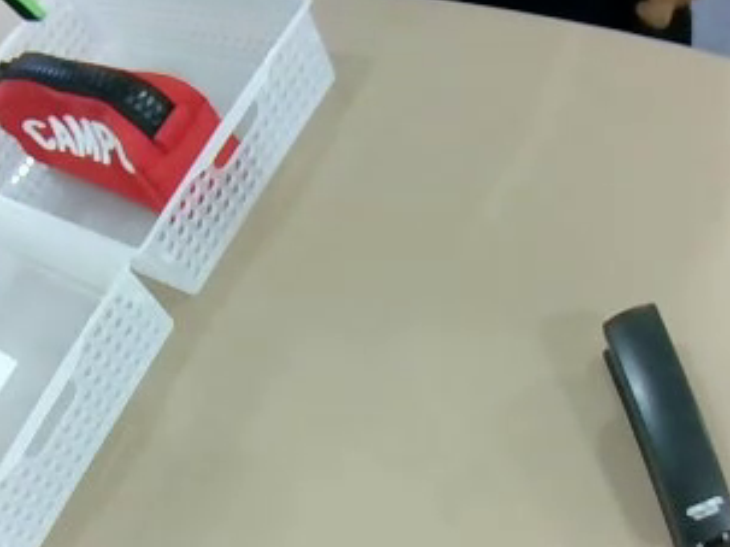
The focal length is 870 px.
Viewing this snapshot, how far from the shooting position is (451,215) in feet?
1.730

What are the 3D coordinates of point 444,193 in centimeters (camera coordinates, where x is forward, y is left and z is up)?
(53.7, -4.9, 4.9)

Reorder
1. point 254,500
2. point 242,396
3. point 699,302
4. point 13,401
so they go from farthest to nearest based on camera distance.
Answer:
point 13,401 → point 242,396 → point 254,500 → point 699,302

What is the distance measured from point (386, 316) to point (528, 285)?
0.085 m

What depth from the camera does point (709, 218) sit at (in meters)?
0.465

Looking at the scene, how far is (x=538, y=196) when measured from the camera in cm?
51.2

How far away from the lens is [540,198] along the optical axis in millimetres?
511

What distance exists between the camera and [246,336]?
538 mm

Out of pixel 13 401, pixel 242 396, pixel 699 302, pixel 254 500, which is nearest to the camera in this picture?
pixel 699 302

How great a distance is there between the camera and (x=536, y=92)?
552mm

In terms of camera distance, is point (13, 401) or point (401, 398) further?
point (13, 401)

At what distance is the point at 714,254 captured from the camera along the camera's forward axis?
45.5cm

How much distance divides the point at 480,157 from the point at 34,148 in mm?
363

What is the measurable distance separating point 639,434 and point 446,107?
0.878ft

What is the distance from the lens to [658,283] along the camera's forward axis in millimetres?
458

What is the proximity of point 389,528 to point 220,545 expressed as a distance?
0.101m

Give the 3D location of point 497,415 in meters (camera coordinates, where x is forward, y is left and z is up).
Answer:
(0.454, -0.071, -0.074)

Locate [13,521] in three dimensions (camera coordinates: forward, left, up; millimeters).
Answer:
(481, 210, -148)

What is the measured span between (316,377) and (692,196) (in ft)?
0.791

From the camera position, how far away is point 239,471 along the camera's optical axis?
0.491 m

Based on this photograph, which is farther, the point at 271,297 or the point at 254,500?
the point at 271,297

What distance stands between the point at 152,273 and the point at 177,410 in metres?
0.087

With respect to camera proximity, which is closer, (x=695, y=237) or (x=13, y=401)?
(x=695, y=237)
